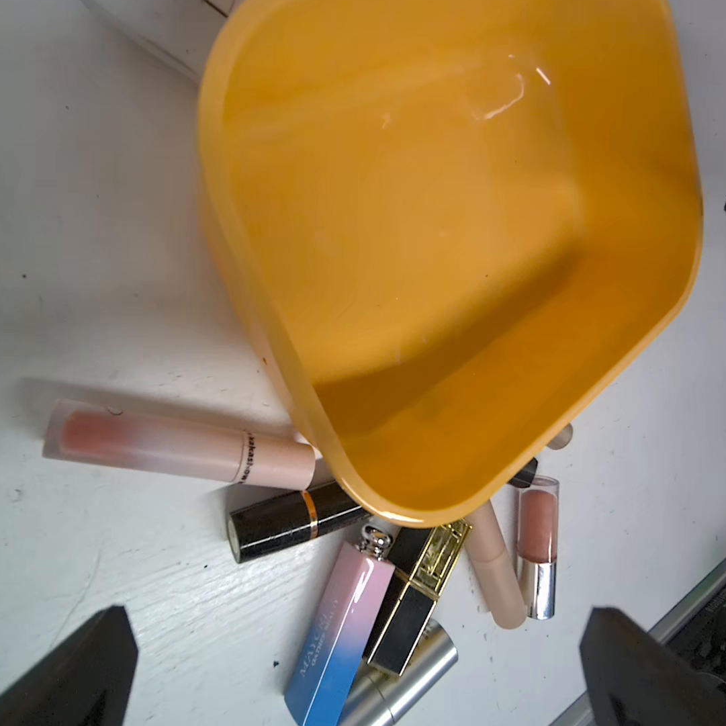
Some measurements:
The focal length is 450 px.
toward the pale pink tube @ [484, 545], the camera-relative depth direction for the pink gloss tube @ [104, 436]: farther
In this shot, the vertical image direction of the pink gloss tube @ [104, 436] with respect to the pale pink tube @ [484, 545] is up.
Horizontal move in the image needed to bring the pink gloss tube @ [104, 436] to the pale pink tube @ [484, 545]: right.
